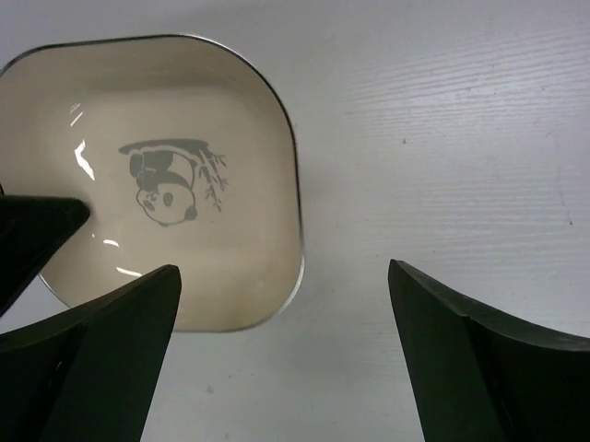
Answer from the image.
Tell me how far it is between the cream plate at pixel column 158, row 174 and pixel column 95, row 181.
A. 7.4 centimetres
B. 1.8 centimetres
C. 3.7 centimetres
C. 3.7 centimetres
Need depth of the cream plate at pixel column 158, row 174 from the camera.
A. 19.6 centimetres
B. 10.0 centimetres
A. 19.6 centimetres
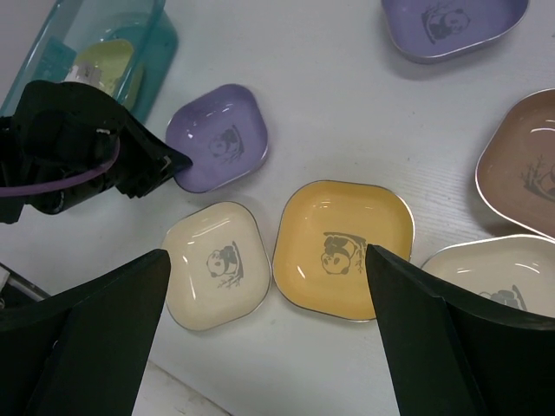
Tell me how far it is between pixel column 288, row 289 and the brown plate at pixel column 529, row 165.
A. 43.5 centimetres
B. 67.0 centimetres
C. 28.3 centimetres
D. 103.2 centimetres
C. 28.3 centimetres
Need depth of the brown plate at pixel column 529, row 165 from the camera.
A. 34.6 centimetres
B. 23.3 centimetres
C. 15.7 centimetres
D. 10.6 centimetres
A. 34.6 centimetres
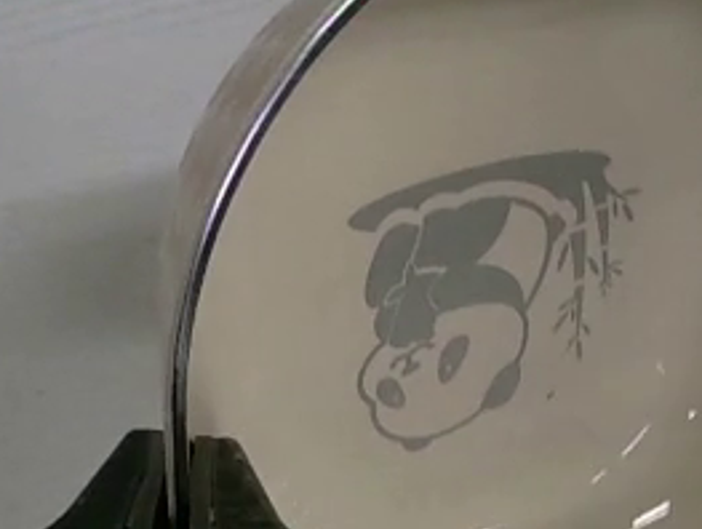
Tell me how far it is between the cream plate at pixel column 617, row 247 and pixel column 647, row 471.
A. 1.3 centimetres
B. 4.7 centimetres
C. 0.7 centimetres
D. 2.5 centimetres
B. 4.7 centimetres
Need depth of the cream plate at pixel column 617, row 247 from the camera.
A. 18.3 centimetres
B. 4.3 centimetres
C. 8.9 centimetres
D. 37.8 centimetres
A. 18.3 centimetres
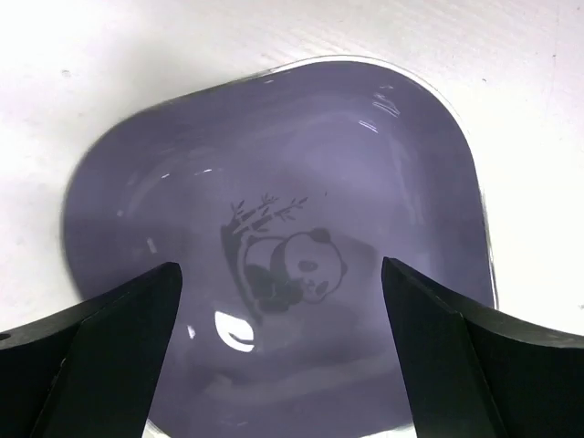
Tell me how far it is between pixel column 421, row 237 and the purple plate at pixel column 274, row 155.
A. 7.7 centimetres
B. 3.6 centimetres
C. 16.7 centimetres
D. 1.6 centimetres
A. 7.7 centimetres
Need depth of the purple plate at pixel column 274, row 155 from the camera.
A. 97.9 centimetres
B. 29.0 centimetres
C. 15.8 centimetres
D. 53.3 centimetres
C. 15.8 centimetres
